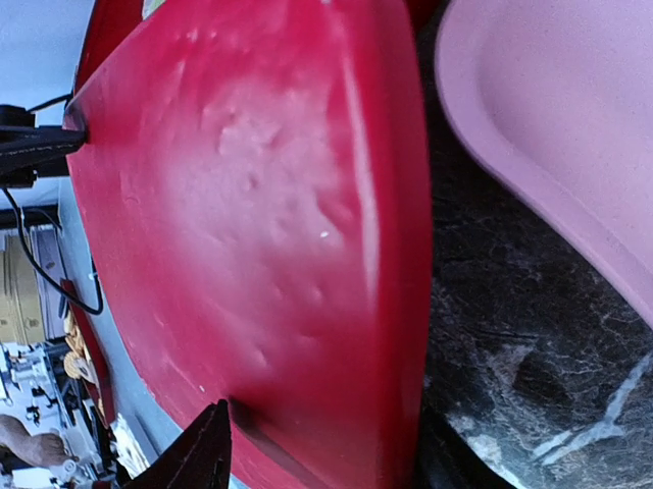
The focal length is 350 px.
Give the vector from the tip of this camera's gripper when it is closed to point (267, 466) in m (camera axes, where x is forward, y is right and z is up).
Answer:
(0.008, -0.017, -0.023)

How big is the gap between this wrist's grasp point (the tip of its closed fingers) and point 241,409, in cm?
2.3

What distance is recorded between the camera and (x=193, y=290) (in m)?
0.089

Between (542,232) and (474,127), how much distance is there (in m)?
0.034

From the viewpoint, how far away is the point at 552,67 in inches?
2.75

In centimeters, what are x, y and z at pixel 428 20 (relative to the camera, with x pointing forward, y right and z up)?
(9.2, 3.6, 7.2)

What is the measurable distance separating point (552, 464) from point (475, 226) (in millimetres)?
83

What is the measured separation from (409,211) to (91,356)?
1.665 feet

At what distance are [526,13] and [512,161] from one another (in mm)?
45

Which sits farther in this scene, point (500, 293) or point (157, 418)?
point (157, 418)

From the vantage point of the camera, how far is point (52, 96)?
1.425ft

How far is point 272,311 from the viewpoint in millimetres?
68

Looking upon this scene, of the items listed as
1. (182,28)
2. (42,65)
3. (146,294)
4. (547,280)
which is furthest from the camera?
(42,65)

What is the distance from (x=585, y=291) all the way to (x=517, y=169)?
38 millimetres

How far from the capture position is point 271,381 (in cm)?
7.8

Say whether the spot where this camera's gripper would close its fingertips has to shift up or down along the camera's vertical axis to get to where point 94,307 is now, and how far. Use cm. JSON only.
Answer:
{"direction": "down", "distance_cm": 3.1}

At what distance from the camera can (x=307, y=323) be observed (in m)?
0.063

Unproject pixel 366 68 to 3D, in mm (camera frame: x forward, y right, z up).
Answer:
(41, 6, 23)

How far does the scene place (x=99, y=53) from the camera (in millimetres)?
177

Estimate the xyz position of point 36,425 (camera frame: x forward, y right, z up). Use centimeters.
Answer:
(218.5, -257.7, -165.3)

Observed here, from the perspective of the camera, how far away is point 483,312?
0.313 ft

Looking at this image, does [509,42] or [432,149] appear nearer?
[509,42]

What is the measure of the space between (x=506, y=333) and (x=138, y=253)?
0.122 meters

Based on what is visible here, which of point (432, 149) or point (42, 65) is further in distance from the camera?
point (42, 65)

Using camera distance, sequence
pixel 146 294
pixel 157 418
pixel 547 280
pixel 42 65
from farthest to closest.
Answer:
pixel 42 65 → pixel 157 418 → pixel 146 294 → pixel 547 280

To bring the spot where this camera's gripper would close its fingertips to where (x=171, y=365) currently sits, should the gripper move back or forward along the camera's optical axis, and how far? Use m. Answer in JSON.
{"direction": "forward", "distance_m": 0.033}

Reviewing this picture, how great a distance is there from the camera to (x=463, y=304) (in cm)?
9.9
